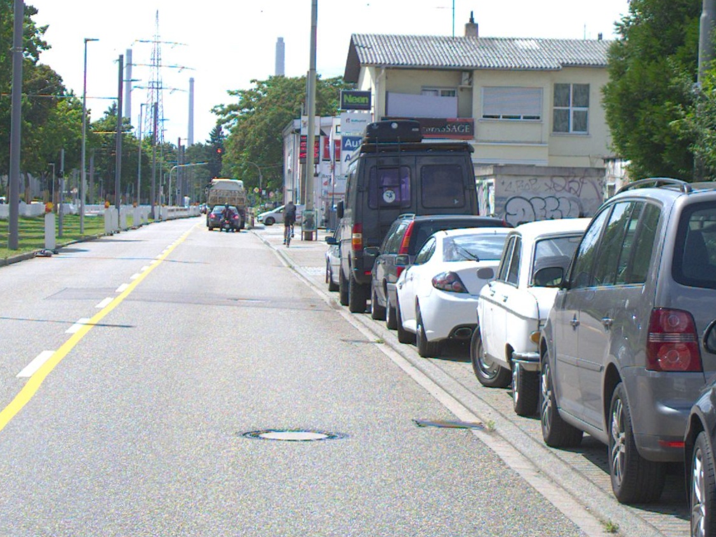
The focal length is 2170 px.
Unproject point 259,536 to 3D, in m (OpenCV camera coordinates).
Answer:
(-0.46, 1.25, 10.19)

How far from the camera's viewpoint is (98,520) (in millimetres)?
10652

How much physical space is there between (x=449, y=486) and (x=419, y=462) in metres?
1.01

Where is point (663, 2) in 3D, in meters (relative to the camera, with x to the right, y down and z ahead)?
(5.72, -4.94, 40.91)

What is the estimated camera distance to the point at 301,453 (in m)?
13.6

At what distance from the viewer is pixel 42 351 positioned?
21417mm

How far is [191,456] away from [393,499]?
6.68ft

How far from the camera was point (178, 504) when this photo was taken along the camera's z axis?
37.1ft

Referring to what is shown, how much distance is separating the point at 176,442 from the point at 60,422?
1434 millimetres

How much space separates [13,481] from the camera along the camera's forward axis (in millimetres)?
12082

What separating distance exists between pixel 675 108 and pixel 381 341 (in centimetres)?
1521

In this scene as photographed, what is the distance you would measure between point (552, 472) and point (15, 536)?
391 centimetres

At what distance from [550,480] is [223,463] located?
1.95 meters

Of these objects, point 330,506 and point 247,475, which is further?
point 247,475

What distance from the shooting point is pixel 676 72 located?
39692 mm

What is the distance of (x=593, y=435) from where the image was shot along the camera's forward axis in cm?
1365

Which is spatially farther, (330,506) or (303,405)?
(303,405)

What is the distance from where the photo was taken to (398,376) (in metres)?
19.9

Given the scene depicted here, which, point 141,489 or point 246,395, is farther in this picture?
point 246,395

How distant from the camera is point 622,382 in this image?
11480 millimetres

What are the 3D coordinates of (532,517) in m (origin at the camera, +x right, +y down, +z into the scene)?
(0.87, 1.24, 10.93)

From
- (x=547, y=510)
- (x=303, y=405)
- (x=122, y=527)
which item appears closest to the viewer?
(x=122, y=527)

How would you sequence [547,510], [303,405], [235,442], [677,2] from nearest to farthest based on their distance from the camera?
1. [547,510]
2. [235,442]
3. [303,405]
4. [677,2]
